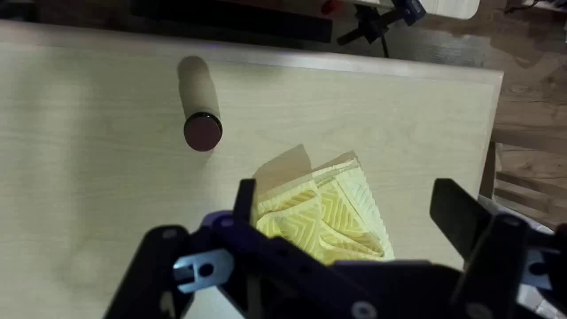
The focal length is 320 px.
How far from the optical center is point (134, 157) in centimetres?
45.2

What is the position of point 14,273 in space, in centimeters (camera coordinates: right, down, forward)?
(-37.6, 15.7, 45.2)

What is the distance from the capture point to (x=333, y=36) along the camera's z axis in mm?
1219

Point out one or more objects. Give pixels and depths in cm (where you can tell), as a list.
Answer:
- folded yellow cloth (324,217)
- bottle (203,131): 37.8 cm

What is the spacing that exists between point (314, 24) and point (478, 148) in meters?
0.81

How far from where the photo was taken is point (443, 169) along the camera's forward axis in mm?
563

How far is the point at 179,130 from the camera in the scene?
45.7 centimetres

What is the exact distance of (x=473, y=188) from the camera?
0.58 metres

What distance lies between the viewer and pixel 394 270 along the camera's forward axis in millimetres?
95

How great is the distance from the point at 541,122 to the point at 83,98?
1.98 meters

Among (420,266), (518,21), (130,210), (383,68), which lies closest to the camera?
(420,266)

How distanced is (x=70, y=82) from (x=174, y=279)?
42.1cm

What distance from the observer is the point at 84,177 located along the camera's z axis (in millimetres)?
444

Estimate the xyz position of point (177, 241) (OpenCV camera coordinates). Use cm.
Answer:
(-3.4, 2.6, 10.4)

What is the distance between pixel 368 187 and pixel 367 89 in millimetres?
154

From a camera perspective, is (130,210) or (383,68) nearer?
(130,210)

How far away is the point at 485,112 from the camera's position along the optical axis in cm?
55.4

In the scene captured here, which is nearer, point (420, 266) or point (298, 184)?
point (420, 266)
